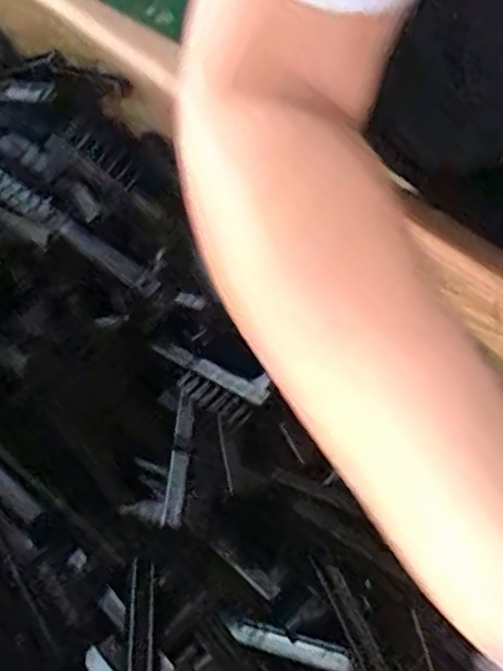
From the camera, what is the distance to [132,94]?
543mm

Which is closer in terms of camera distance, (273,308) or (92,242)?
(273,308)

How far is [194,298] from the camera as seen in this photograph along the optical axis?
53.1 cm

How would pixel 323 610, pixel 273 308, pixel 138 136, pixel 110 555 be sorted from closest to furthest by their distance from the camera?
pixel 273 308, pixel 323 610, pixel 110 555, pixel 138 136

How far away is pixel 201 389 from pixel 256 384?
4.2 cm

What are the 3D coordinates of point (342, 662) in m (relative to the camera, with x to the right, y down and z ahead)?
(0.058, 0.209, 0.431)

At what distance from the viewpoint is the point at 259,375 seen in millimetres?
495

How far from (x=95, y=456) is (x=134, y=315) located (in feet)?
0.372

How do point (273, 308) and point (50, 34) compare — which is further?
point (50, 34)

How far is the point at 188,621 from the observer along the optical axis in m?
0.469

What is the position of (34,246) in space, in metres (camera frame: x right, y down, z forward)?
(-0.170, -0.070, 0.534)

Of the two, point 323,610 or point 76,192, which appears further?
point 76,192

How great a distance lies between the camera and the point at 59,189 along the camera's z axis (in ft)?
1.774

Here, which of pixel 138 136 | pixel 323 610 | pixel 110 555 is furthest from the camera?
pixel 138 136

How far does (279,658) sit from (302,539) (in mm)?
77

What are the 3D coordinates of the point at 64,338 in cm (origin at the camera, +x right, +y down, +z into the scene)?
(-14.7, 0.3, 53.3)

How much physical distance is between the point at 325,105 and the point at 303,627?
1.119 feet

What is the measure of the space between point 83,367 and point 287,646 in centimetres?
25.3

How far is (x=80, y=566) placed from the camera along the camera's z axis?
0.483 m

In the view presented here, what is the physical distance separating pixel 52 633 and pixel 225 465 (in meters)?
0.156

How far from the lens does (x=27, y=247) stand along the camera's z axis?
534mm

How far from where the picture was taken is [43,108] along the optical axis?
0.542 m

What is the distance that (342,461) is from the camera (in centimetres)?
21.8
